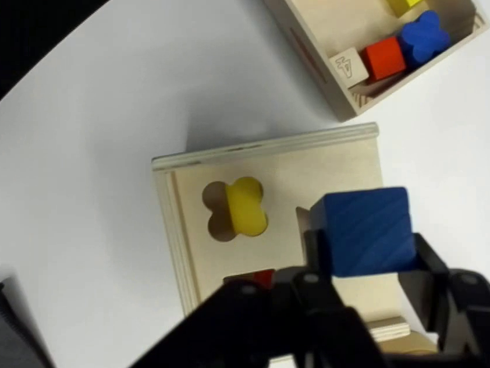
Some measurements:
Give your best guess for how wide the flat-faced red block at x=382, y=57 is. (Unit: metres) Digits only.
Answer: 0.03
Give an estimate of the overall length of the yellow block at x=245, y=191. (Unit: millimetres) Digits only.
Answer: 37
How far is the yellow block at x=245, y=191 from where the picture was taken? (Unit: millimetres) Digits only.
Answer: 266
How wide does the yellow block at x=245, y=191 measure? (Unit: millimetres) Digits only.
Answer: 20
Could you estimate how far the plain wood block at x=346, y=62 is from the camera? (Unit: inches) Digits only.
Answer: 14
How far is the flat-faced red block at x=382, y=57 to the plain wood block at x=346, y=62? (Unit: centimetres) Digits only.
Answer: 3
